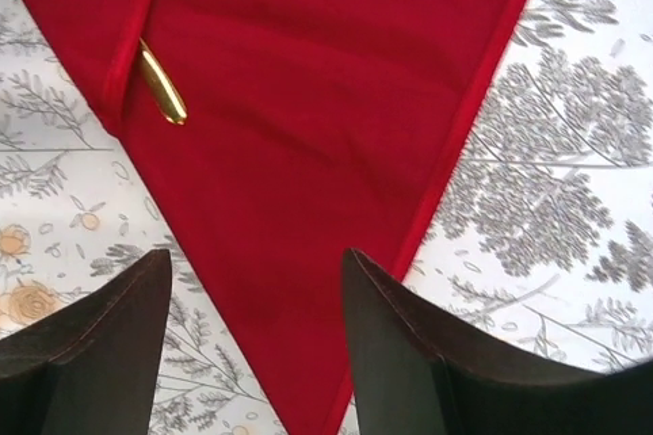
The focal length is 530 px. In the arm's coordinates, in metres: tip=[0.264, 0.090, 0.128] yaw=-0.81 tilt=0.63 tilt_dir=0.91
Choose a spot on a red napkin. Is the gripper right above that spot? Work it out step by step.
Red napkin: at (327, 11)
Where the gripper would land: (284, 176)
Offset right in the picture ≈ 0.019 m
Offset up in the picture ≈ 0.075 m
Picture right, in the arm's axes = (cos(yaw), sin(yaw)) = (cos(-0.81), sin(-0.81)) = (0.689, -0.724)
Picture up, in the arm's axes = (-sin(yaw), cos(yaw)) = (0.724, 0.689)
Move = offset right * picture right + offset up * picture up = 0.019 * (0.689, -0.724) + 0.075 * (0.724, 0.689) = (0.067, 0.038) m
Goal = tip + move = (0.264, 0.090) + (0.067, 0.038) = (0.331, 0.128) m
Length of the move = sqrt(0.067^2 + 0.038^2) = 0.077 m
Lined up (within 0.02 m)? 0.077 >= 0.02, so no
